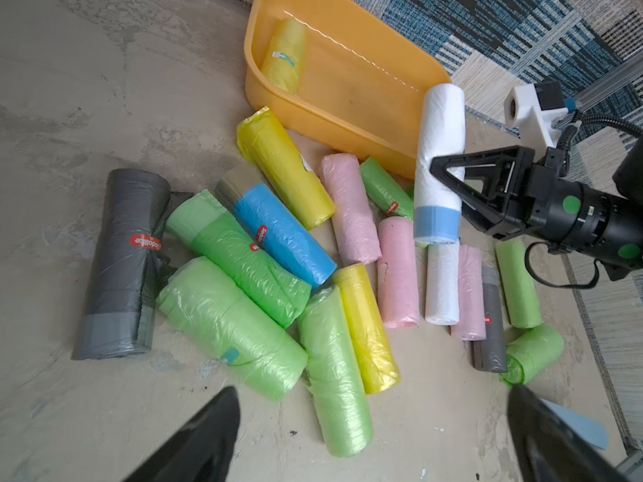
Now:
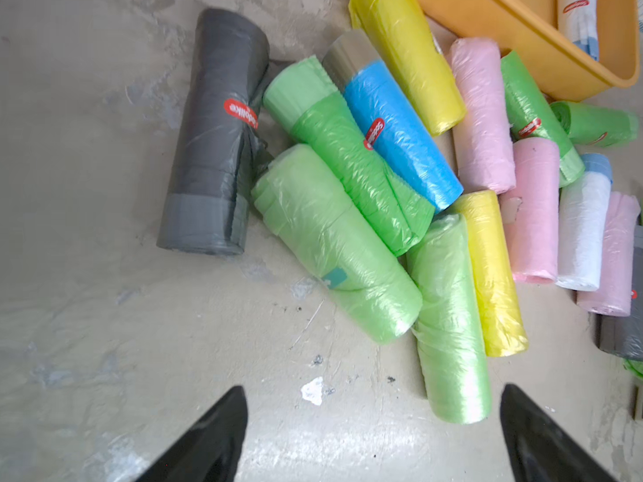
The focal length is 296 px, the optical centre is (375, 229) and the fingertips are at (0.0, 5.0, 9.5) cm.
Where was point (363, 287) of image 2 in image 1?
[253, 359]
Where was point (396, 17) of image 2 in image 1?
[272, 150]
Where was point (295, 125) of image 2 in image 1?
[192, 242]
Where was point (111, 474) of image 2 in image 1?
out of view
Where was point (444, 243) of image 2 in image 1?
[320, 312]
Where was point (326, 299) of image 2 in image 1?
[230, 374]
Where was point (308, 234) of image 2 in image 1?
[204, 326]
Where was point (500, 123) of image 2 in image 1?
[361, 212]
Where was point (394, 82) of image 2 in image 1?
[274, 196]
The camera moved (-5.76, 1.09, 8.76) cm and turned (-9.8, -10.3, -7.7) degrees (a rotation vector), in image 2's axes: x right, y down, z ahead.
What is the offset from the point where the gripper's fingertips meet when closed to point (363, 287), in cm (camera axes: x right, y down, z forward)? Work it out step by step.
Same point in image 1: (253, 359)
Lens distortion: small
With the camera's turn undone = (253, 359) rotated by (9.8, 10.3, 7.7) degrees = (305, 285)
Disparity in x = 305 - 363 = -58 px
Pixels from centre = 305 - 375 = -70 px
Depth = (focal length * move right - pixels from centre * move ahead) / disparity = (296 * (-5.76) - (-70) * 8.76) / (-58) = (-1704.96 - (-613.2)) / (-58) = -1091.76 / (-58) = 18.8 cm
Right of the camera ~ -0.8 cm
Down from the camera ~ 3.4 cm
From the fingertips = (right, down, depth) - fingertips = (-0.8, 3.4, 18.8) - (0.0, 5.0, 9.5) = (-0.8, -1.6, 9.3) cm
If I closed now, would that point be between the fingertips? no
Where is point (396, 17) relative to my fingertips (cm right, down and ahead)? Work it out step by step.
Same point in image 1: (272, 150)
Lens distortion: small, but non-square pixels can throw off triangulation
Estimated depth ~ 24.0 cm
Right of the camera ~ 1.7 cm
Down from the camera ~ -16.1 cm
From the fingertips = (right, down, depth) - fingertips = (1.7, -16.1, 24.0) - (0.0, 5.0, 9.5) = (1.7, -21.1, 14.5) cm
If I closed now, would that point be between the fingertips? no
